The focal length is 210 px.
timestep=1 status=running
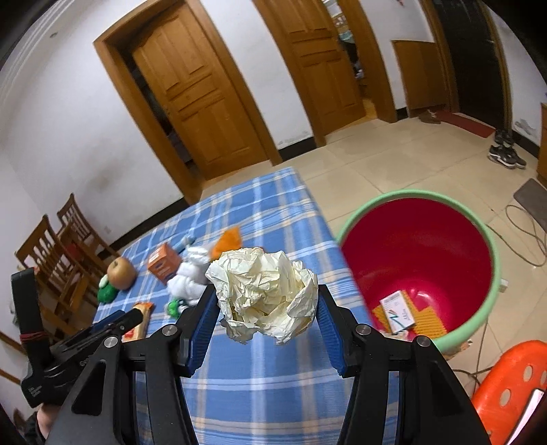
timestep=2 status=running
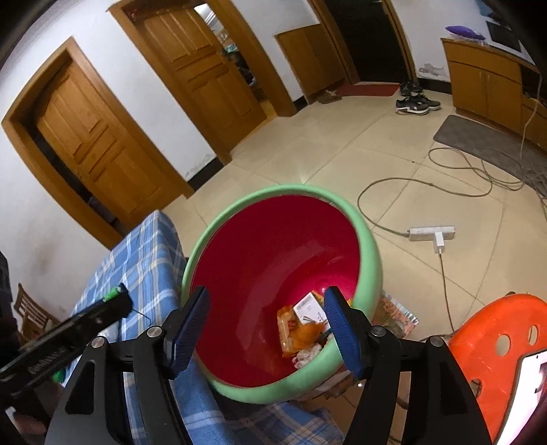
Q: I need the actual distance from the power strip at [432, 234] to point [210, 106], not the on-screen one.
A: 2.064 m
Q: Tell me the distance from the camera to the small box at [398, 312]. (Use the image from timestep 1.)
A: 0.347 m
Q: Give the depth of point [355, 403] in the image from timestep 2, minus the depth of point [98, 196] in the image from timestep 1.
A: -1.264 m
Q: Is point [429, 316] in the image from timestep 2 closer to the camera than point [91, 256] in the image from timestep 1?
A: yes
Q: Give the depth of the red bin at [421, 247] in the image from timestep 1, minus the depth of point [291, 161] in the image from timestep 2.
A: -1.046 m
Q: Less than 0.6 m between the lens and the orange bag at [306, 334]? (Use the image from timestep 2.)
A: yes
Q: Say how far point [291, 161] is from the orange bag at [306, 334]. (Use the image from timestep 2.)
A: 1.229 m
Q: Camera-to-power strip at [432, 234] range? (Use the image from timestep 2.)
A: 0.572 m
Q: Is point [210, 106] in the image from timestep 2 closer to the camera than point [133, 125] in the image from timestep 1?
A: no
